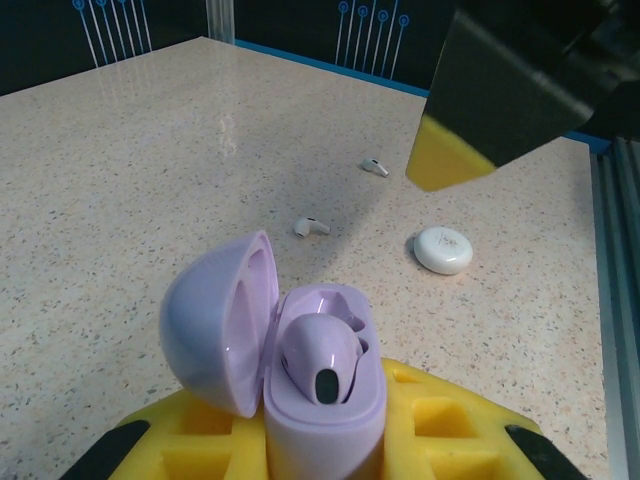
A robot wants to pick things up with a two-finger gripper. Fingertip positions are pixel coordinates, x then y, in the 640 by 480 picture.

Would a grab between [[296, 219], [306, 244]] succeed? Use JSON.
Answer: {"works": true}

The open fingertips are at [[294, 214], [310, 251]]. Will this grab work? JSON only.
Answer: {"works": true}

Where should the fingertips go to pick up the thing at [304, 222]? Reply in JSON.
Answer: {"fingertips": [[302, 212], [314, 252]]}

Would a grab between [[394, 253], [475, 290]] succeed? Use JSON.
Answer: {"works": false, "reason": "slips"}

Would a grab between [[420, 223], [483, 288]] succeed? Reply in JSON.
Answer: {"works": true}

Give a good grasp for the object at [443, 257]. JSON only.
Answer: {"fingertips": [[401, 240], [480, 272]]}

